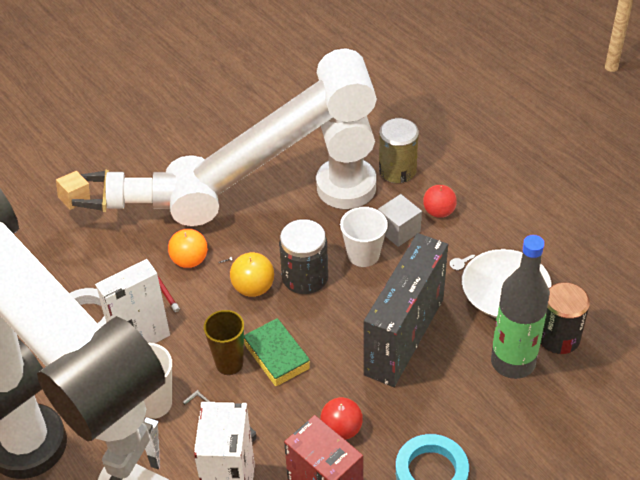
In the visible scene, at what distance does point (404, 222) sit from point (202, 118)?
53.9 cm

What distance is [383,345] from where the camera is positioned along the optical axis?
5.862ft

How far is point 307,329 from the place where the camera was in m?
1.946

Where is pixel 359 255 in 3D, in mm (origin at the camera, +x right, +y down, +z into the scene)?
(71, 28, 2007)

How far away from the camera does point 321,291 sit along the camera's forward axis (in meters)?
2.002

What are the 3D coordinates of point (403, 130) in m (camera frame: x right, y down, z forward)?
(0.159, -0.208, 2.116)

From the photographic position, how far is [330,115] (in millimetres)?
1973

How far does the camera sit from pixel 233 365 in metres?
1.863

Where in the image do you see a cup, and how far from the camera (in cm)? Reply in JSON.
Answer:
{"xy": [363, 230], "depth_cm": 205.2}

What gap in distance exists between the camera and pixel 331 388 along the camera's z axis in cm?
186.2

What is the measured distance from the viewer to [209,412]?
1.633 meters

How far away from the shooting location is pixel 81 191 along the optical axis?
201.6 centimetres

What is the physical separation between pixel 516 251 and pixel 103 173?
768 millimetres

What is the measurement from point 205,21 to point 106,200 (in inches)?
27.02

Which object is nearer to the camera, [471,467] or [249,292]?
[471,467]

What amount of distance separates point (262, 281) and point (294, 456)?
42.5cm

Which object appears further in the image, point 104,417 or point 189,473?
point 189,473

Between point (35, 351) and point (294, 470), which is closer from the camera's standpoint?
point (35, 351)
